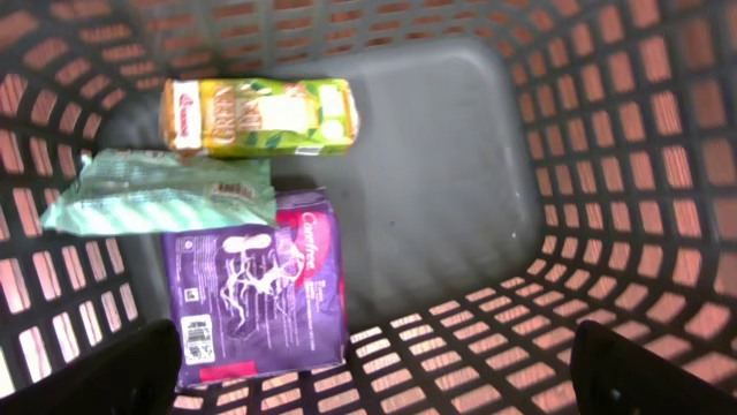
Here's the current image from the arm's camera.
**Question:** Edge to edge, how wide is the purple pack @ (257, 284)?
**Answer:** Something like 0.114 metres.

